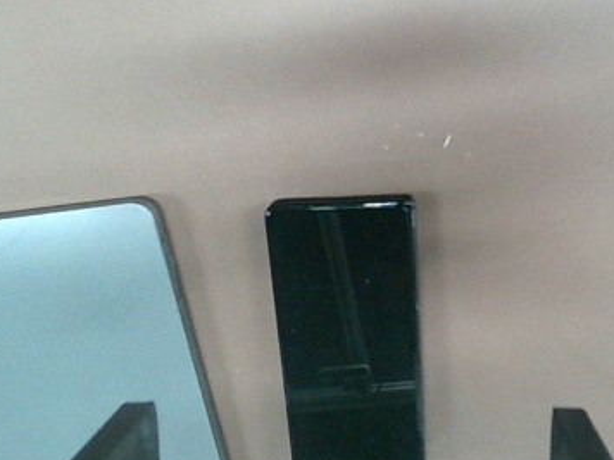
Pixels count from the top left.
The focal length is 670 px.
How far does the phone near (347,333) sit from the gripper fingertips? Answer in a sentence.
The separation between the fingertips and the phone near (347,333) measures 0.173 m.

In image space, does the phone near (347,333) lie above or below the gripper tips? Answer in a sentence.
In the picture, the phone near (347,333) is above the gripper tips.

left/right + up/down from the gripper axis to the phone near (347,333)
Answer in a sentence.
The alignment correction needed for the phone near (347,333) in the gripper's frame is 0.017 m to the left and 0.037 m down.

